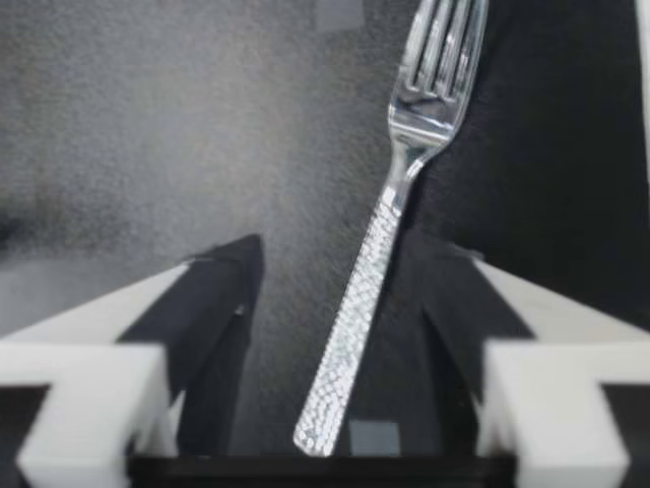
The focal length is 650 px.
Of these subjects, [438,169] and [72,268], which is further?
[72,268]

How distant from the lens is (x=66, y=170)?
0.874 feet

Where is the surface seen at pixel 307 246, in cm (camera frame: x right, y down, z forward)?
(-0.5, -0.2, 24.1)

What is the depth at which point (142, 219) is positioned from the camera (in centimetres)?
25.9

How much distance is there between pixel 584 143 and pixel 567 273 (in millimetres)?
43

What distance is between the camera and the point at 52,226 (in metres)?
0.270

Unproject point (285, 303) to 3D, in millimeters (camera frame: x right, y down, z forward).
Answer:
(-14, 19, 245)

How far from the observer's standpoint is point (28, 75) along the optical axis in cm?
26.9

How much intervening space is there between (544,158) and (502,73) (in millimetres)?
32

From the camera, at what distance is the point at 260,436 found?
0.829ft

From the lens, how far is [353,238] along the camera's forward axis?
0.775 ft

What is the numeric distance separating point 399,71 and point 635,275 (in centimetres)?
10.5

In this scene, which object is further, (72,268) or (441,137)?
(72,268)

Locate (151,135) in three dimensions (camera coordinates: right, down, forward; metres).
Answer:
(-0.067, -0.046, 0.255)

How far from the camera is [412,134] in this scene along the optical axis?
0.746 ft

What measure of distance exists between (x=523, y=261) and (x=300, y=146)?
90mm

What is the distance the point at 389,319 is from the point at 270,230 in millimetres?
56

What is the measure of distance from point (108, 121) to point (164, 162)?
3.0 cm

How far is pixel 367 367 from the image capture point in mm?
238

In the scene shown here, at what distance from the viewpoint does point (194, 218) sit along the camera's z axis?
0.253 meters
